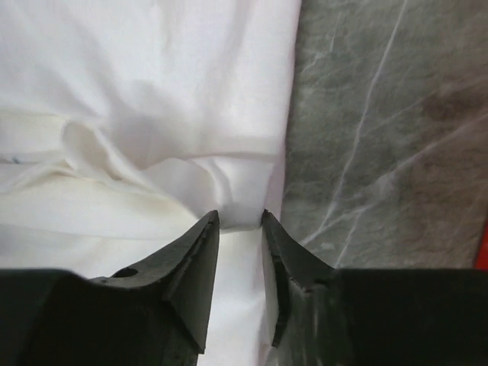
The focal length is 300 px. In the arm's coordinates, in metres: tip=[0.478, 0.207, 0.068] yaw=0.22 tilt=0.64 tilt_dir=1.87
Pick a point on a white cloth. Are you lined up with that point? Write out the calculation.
White cloth: pixel (145, 107)
Where the gripper would land if it went straight down: (243, 204)
Offset right in the image ~ -0.058 m
Offset up in the image ~ 0.055 m
Image right, in the arm's axes = (cos(yaw), sin(yaw)) = (cos(0.22), sin(0.22)) = (0.976, 0.218)
Image up, in the arm's axes = (-sin(yaw), cos(yaw)) = (-0.218, 0.976)
Move = offset right * image right + offset up * image up = -0.058 * (0.976, 0.218) + 0.055 * (-0.218, 0.976) = (-0.069, 0.041) m
Target = tip + move = (0.478, 0.207) + (-0.069, 0.041) = (0.409, 0.248) m
Distance to move = sqrt((-0.069)**2 + 0.041**2) = 0.080 m
Lined up (within 0.02 m)? 0.080 >= 0.02, so no
